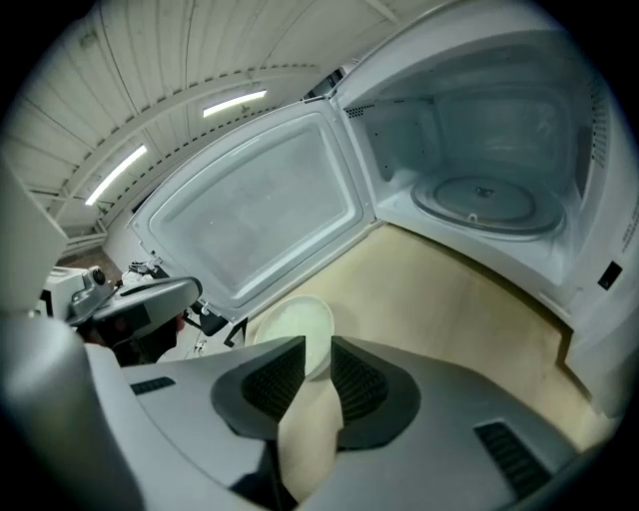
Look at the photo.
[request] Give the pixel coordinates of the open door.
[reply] (x=261, y=220)
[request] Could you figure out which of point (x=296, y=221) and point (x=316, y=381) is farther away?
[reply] Point (x=296, y=221)
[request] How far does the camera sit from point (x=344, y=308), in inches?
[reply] 8.0 inches
